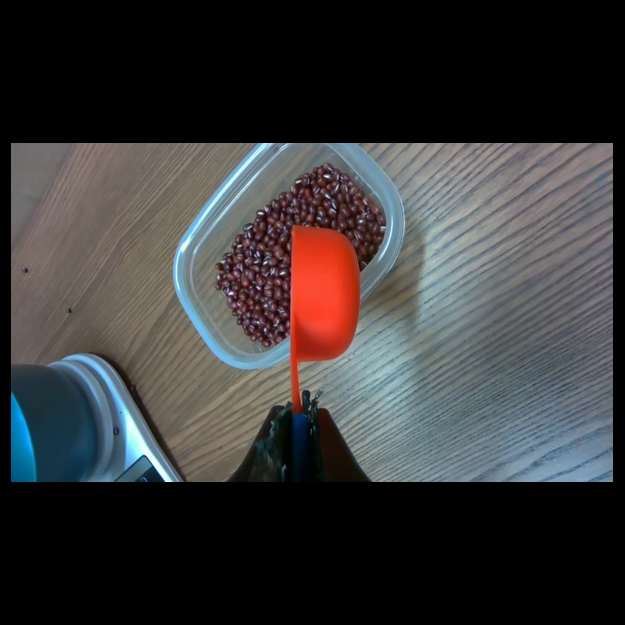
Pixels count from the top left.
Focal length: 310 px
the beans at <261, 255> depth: 23.0 cm
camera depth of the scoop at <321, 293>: 12.7 cm
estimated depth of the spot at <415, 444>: 23.4 cm
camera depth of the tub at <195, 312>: 21.9 cm
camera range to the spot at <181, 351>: 32.4 cm
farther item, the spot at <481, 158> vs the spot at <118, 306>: The spot at <118, 306>
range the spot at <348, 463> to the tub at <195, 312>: 18.4 cm
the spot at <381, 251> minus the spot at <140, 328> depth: -17.7 cm
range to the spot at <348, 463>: 6.1 cm
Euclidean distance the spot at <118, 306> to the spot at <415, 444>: 35.1 cm
